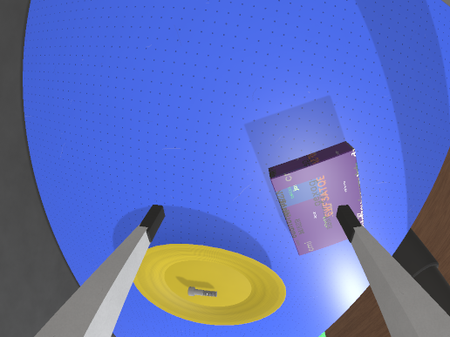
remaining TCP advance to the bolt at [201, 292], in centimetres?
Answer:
9.6cm
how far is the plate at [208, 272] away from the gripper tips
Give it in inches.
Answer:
8.8in
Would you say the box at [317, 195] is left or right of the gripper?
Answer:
Right
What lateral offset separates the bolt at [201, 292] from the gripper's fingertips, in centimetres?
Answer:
Left 7.8cm
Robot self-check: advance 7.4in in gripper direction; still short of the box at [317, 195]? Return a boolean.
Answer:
False
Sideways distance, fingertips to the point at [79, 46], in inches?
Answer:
Left 7.3in
